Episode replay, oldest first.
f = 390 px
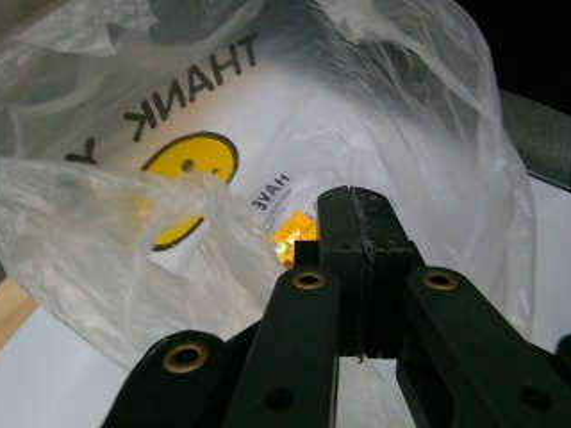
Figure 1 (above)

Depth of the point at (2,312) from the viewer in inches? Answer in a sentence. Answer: From the look of it, the point at (2,312) is 15.3 inches from the camera.
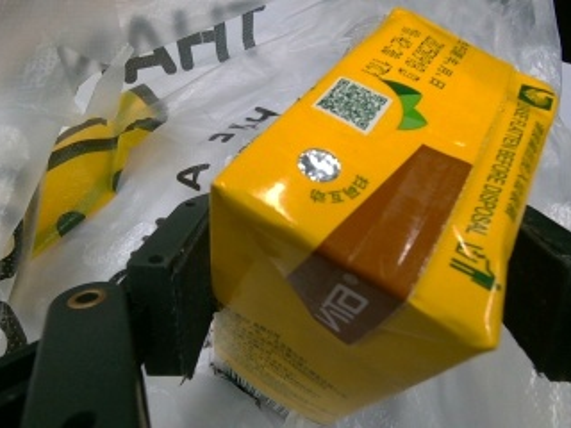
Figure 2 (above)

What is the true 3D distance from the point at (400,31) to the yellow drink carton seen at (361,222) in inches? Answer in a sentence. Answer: Taking depth into account, the point at (400,31) and the yellow drink carton seen at (361,222) are 1.9 inches apart.
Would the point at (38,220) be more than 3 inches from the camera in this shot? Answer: yes
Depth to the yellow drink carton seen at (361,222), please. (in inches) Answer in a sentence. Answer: The range from the camera to the yellow drink carton seen at (361,222) is 1.7 inches.
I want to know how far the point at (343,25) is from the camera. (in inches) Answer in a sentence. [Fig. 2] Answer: In camera coordinates, the point at (343,25) has a depth of 9.1 inches.
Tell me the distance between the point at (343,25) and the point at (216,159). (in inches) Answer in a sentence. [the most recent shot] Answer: The distance separating the point at (343,25) and the point at (216,159) is roughly 5.0 inches.
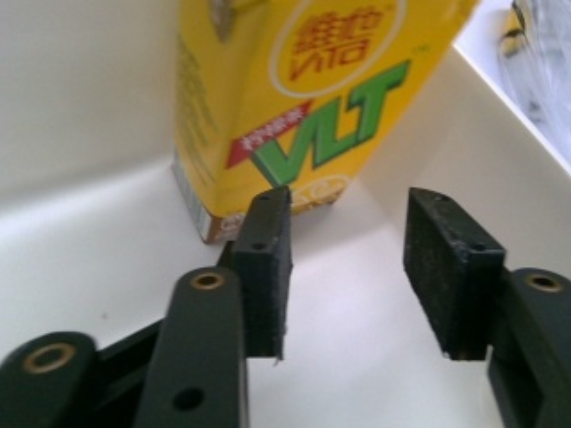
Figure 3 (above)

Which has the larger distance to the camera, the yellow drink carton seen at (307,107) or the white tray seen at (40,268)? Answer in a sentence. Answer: From the camera's viewpoint, the farther of the yellow drink carton seen at (307,107) and the white tray seen at (40,268) is the white tray.
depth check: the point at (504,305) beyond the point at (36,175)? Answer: no
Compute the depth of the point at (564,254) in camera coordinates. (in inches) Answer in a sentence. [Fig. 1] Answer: The point at (564,254) has a depth from the camera of 16.4 inches.
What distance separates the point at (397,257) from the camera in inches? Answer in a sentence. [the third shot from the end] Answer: The camera sees the point at (397,257) at a depth of 3.1 inches.
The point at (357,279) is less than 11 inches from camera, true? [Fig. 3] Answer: yes
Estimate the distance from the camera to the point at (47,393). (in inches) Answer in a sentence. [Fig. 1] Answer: The point at (47,393) has a depth from the camera of 13.5 inches.
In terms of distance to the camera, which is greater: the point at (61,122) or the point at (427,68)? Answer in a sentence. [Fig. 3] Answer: In terms of distance to the camera, between the point at (61,122) and the point at (427,68) the larger belongs to the point at (61,122).
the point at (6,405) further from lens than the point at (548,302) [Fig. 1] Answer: no
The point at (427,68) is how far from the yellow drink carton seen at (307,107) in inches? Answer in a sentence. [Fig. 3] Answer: The distance separating the yellow drink carton seen at (307,107) and the point at (427,68) is roughly 1.5 inches.
